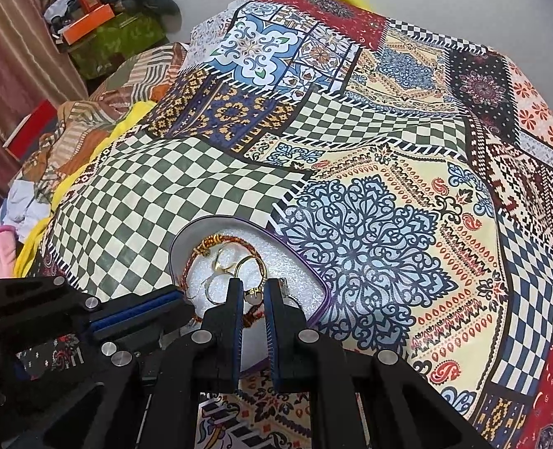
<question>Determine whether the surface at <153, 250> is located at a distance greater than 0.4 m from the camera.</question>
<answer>No.</answer>
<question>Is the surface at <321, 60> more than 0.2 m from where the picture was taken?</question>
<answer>Yes.</answer>
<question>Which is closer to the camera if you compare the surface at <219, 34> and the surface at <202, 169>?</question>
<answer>The surface at <202, 169>.</answer>
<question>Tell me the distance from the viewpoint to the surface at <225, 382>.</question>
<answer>About 0.061 m.</answer>
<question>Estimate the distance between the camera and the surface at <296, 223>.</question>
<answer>About 0.176 m.</answer>
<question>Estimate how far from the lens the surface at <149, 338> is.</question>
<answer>About 0.096 m.</answer>
